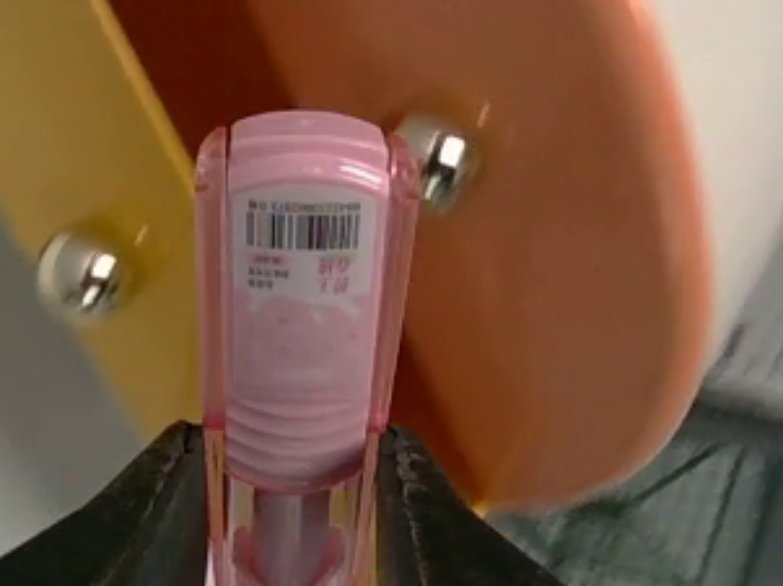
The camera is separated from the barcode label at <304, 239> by 12 centimetres.
